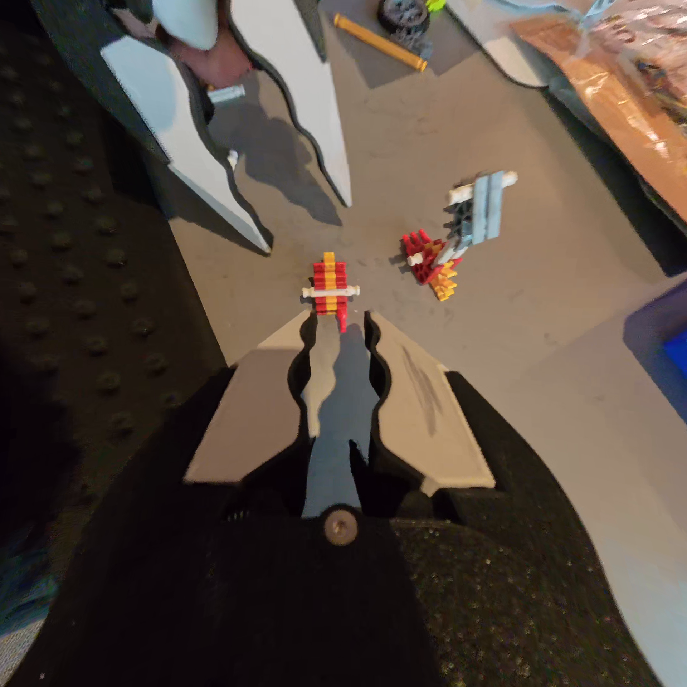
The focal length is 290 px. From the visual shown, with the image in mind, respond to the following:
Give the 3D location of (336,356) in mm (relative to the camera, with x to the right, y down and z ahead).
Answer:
(-4, 8, 176)

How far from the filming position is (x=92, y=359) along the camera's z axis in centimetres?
14.6

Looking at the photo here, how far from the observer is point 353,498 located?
157 mm

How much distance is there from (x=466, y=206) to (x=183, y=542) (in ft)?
0.507

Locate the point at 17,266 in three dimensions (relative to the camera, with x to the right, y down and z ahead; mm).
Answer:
(-175, -41, 154)

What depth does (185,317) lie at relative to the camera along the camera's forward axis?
0.514 ft

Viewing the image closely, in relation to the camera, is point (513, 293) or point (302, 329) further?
point (513, 293)

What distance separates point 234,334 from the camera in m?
0.175

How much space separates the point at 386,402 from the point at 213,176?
0.143 meters

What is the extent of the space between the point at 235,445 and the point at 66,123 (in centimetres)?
24.0

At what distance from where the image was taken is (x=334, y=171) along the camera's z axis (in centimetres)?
15.7

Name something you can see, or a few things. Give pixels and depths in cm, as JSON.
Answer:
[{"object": "yellow rod", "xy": [379, 40], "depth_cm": 23.6}, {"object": "black wheel", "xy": [403, 11], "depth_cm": 24.8}]

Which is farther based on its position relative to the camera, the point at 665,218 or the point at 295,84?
the point at 665,218

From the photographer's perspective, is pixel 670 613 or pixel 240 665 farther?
pixel 670 613

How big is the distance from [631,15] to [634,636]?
482mm

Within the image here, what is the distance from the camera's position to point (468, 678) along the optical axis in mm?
37

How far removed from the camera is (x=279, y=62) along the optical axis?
12.6 centimetres

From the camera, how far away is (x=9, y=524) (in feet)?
0.423
